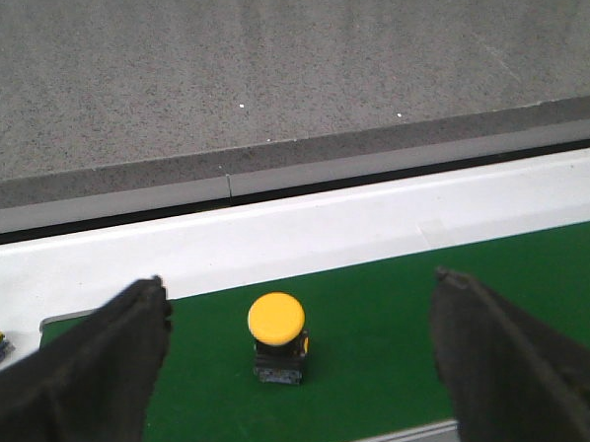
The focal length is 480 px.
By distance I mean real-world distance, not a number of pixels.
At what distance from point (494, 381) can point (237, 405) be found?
0.312 m

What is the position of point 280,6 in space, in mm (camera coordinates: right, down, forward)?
(-23, -339, 751)

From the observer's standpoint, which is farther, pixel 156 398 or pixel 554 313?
pixel 554 313

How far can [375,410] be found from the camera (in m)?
0.361

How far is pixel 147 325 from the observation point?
99 mm

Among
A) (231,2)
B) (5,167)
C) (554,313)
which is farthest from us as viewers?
(231,2)

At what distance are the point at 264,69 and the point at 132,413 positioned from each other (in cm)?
58.5

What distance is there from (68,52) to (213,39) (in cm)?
20.1

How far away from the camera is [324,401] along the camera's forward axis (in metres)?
0.368

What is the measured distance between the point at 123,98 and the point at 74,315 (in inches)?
11.42

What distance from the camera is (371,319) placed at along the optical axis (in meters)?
0.412

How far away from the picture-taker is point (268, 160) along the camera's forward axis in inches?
21.70

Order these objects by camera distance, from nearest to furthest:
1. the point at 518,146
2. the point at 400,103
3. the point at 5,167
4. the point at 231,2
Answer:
the point at 5,167 < the point at 400,103 < the point at 518,146 < the point at 231,2

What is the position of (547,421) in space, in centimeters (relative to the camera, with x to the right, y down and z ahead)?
(3.7, 2.9, 7.2)

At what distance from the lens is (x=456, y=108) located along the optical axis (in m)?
0.564

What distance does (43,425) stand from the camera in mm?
70

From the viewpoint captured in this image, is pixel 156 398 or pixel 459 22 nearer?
pixel 156 398

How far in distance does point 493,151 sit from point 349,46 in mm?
241

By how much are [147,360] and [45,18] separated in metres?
0.805

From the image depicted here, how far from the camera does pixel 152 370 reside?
4.02 inches

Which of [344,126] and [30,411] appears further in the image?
[344,126]

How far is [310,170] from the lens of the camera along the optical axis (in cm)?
58.7

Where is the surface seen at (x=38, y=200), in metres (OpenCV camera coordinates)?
(-0.278, -0.022, 0.530)
